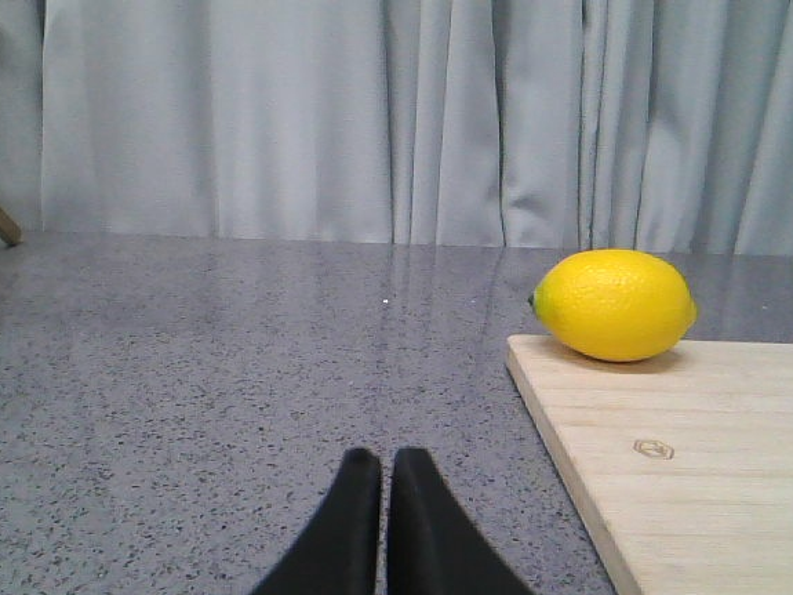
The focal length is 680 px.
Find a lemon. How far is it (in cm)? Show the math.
Pixel: (617, 304)
Endpoints: (533, 305), (695, 305)
Apparent span = 695 - 533 = 162 px
True span ≈ 8.9 cm
Distance = focal length × true span / apparent span = 680 × 8.9 / 162 = 37.4 cm
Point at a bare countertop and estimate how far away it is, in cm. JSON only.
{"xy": [222, 388], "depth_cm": 38.6}
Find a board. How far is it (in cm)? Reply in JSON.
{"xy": [691, 468], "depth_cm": 29.3}
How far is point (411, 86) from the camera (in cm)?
69.4
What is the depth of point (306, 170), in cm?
70.7
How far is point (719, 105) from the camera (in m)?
0.704
